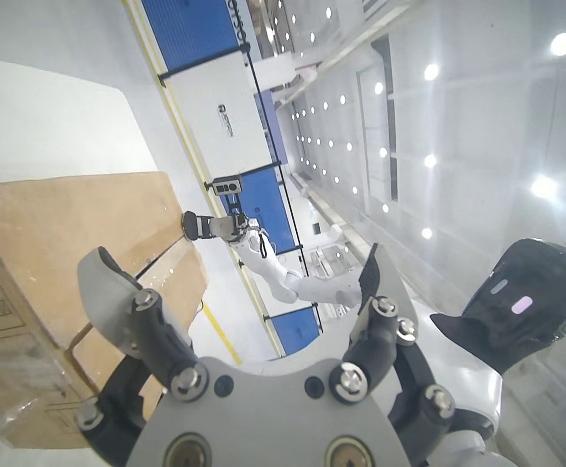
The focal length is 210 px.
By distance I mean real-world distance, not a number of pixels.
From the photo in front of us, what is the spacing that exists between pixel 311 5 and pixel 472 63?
340.8cm

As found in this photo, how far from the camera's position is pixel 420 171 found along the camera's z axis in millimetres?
4268

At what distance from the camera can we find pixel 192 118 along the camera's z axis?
2.614 metres

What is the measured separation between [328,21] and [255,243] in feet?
19.792

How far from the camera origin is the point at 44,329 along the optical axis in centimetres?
12.7

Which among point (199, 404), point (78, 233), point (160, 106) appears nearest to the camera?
point (199, 404)

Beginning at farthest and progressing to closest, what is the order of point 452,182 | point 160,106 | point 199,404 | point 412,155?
1. point 412,155
2. point 452,182
3. point 160,106
4. point 199,404

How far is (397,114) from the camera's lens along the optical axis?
443.3 centimetres

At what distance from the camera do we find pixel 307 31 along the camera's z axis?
14.550 feet

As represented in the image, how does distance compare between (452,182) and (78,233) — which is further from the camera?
(452,182)

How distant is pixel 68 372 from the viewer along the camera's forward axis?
137mm

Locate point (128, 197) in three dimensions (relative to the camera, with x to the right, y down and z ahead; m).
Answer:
(-0.174, -0.048, 0.254)

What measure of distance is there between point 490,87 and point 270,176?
3677 mm

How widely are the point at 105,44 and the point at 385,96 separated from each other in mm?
5064

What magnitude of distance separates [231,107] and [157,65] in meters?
0.953

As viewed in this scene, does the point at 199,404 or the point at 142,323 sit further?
the point at 142,323

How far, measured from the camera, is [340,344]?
1.481ft

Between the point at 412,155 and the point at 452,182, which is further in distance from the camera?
the point at 412,155

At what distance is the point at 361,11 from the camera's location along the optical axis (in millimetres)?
3524

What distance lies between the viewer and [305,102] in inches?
239.50

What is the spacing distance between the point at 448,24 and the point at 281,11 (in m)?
3.116

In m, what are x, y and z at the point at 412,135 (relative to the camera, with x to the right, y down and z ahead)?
(2.935, -2.108, 4.229)

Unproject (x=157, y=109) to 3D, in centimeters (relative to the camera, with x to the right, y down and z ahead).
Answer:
(-121.1, -137.4, 220.0)
